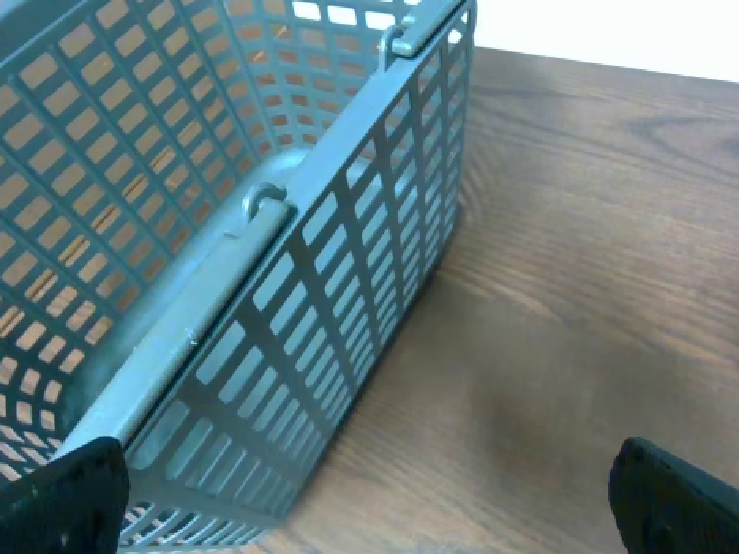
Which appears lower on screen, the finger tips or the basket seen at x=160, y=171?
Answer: the finger tips
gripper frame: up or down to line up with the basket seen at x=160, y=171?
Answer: down
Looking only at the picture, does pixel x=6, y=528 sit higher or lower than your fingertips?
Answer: lower
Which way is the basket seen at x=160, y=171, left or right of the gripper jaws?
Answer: left
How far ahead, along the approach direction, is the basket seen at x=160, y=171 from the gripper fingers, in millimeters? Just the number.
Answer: 382
